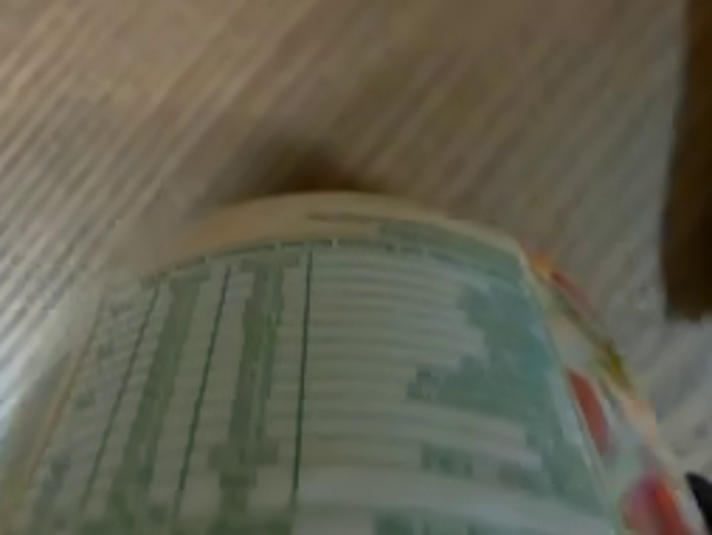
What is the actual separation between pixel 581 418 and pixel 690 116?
5.9 centimetres

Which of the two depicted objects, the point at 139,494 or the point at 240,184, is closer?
the point at 139,494

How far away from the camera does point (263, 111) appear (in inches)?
4.69

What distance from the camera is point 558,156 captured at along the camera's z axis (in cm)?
11.9

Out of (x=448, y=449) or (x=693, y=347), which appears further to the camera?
(x=693, y=347)

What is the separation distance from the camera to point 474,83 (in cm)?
11.8

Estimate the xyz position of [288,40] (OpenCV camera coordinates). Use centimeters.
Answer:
(-0.9, -3.0, 11.7)

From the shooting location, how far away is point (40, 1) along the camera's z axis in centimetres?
11.7

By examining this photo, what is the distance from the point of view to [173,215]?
0.400ft

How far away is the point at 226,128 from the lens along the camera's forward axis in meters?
0.120

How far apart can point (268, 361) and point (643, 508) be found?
0.030 metres

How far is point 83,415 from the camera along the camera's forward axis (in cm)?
7.3

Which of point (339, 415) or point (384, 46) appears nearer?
point (339, 415)

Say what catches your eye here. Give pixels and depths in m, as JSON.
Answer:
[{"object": "round container", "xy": [327, 423], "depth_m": 0.065}]

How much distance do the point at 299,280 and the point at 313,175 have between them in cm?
4.2

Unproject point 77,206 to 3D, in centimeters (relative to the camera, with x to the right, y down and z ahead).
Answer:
(-3.7, -0.8, 12.2)

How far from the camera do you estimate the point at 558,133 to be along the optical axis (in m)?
0.119
